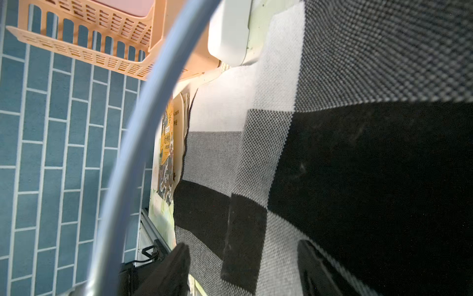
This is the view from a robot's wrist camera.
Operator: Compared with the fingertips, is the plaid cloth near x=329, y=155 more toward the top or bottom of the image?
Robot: Top
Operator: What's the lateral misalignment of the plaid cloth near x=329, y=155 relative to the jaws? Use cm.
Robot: Right by 5.7 cm
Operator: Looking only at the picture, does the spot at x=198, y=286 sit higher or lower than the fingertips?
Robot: Lower
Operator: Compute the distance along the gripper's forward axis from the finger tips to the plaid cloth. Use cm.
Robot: 3.2 cm
